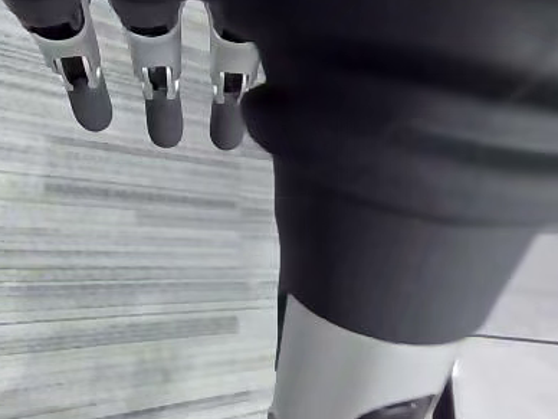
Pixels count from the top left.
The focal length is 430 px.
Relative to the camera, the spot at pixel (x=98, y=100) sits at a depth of 166 millimetres.
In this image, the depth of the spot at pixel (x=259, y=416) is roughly 792 millimetres.
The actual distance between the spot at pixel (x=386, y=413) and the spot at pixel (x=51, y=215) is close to 643 millimetres.
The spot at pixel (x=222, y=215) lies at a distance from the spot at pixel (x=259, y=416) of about 372 millimetres.
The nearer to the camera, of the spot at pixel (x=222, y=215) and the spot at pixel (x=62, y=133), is the spot at pixel (x=62, y=133).
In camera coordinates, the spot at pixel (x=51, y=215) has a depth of 604 millimetres.
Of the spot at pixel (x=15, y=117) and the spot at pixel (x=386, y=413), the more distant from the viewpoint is the spot at pixel (x=15, y=117).
